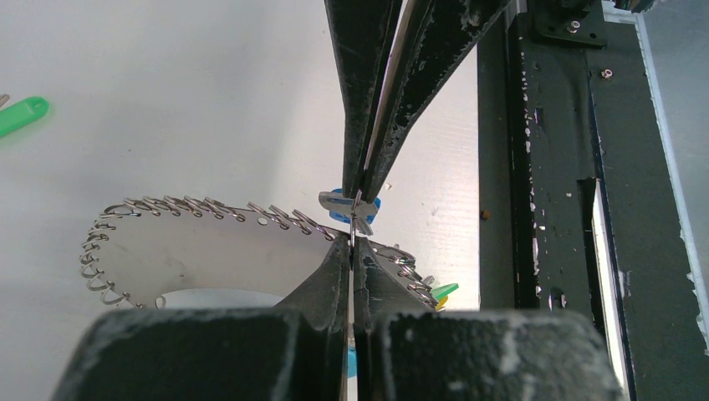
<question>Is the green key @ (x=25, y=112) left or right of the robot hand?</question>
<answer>left</answer>
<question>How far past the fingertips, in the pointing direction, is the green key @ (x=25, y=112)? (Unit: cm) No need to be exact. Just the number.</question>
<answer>13</answer>
